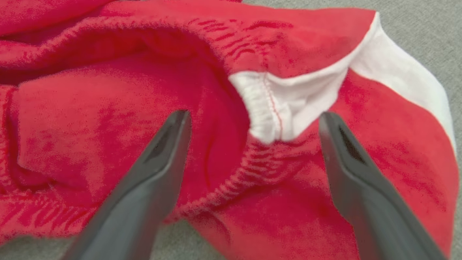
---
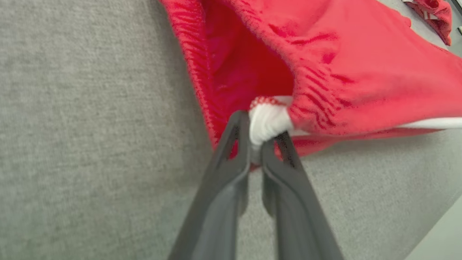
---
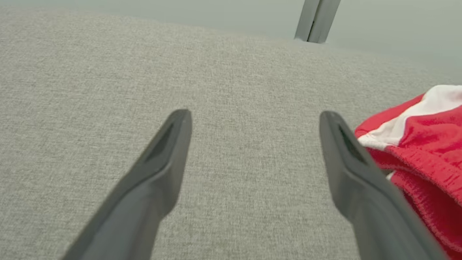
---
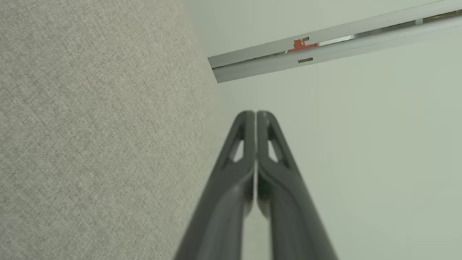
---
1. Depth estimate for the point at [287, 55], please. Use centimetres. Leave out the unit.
75
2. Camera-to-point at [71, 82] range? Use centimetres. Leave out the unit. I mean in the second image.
11
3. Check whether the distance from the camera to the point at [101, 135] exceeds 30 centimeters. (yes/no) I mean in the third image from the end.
no
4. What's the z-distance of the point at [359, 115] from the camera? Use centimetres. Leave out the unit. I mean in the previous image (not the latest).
27
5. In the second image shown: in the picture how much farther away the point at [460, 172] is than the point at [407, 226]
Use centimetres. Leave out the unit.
11
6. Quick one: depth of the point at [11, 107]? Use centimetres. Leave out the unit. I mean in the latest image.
16
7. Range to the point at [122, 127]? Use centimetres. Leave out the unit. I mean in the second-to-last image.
23
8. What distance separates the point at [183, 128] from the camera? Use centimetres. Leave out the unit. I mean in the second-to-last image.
10
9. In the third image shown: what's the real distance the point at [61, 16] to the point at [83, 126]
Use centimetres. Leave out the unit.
19
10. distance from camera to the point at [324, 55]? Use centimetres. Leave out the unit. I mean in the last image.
74
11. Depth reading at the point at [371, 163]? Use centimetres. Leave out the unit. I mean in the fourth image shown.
90
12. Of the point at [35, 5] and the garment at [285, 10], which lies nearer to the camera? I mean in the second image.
point at [35, 5]
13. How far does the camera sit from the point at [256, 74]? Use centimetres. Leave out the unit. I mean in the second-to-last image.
30
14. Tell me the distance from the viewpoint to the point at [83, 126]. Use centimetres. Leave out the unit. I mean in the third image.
22
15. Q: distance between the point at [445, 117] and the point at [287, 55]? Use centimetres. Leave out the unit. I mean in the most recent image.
44
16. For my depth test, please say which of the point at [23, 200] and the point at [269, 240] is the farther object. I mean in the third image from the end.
point at [269, 240]
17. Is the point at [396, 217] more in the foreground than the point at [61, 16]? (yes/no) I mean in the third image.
yes
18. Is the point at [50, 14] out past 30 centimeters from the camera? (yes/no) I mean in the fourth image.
no
